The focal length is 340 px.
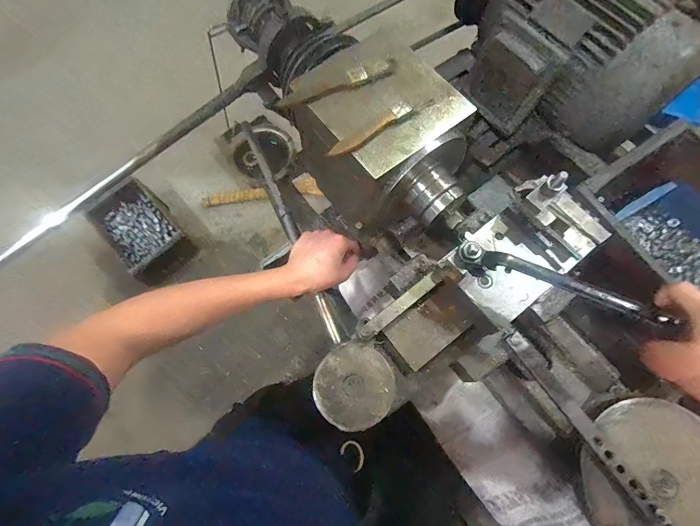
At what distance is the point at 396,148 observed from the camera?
1.278ft

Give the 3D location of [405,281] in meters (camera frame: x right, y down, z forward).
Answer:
(0.081, 0.027, 0.506)

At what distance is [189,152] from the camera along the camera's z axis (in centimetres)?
147.1

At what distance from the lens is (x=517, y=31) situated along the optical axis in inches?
19.49

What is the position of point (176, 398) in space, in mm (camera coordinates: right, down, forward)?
(-646, 502, 1270)

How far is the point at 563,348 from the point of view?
49.7cm

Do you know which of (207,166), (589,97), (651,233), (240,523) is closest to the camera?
(240,523)

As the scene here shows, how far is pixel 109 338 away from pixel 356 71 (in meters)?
0.40

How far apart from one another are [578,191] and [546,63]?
193mm

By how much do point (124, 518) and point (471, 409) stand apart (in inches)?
18.89

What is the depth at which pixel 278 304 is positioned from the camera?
4.574 feet

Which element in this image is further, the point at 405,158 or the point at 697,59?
the point at 697,59

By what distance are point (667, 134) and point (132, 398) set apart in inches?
63.71

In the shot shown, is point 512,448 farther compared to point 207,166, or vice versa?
point 207,166

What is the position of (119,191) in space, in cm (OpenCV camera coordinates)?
(-91.7, -28.5, 136.3)

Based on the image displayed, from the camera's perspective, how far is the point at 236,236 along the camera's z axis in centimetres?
151.8

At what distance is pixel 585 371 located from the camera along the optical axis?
48.0 cm

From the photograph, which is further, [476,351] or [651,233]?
[651,233]

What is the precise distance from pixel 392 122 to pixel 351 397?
0.34m

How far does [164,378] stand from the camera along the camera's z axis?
1274 mm

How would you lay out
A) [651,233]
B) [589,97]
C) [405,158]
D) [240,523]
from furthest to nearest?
[651,233]
[589,97]
[405,158]
[240,523]

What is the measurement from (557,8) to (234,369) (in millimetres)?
1364

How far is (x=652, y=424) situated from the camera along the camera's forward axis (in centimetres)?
43.2
